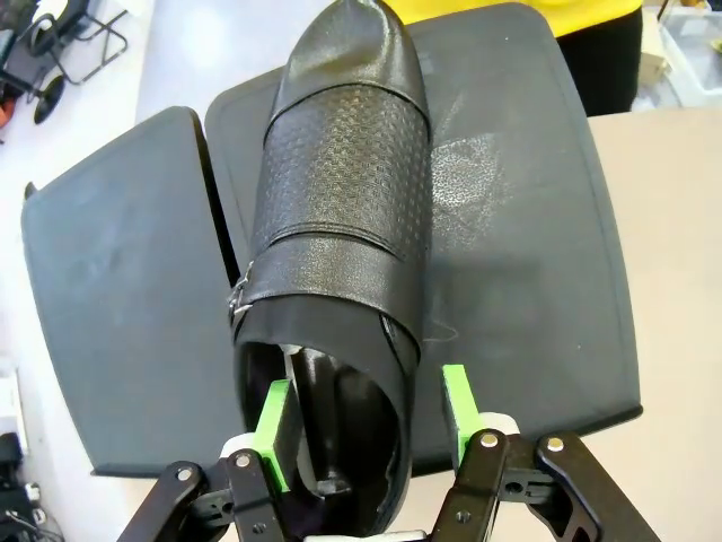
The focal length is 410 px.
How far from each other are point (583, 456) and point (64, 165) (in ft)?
8.02

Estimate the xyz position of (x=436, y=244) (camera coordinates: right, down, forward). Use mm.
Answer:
(37, -17, 211)

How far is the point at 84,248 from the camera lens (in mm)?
259

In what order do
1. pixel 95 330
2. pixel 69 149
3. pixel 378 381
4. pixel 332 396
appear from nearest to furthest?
pixel 378 381, pixel 332 396, pixel 95 330, pixel 69 149

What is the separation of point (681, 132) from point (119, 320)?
476 millimetres

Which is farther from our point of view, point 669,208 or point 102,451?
point 102,451

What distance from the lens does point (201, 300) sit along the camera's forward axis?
24.2 cm

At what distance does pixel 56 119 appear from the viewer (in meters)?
1.84

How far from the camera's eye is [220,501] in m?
0.09

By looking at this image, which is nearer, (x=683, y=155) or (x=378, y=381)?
(x=378, y=381)

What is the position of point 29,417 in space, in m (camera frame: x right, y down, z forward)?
(-1.836, 0.763, 1.606)

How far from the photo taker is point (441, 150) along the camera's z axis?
204 millimetres

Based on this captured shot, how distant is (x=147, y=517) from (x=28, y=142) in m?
2.96

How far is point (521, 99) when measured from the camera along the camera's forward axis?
0.19 m

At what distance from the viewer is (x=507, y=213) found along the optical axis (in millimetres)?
202

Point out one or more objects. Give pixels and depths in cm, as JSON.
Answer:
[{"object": "low flat black two-panel stand", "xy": [125, 306], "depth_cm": 25.6}, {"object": "black glossy leather dress shoe", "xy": [344, 182], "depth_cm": 15.1}]

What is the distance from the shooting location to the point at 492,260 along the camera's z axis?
0.677 feet

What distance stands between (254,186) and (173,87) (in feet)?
5.88
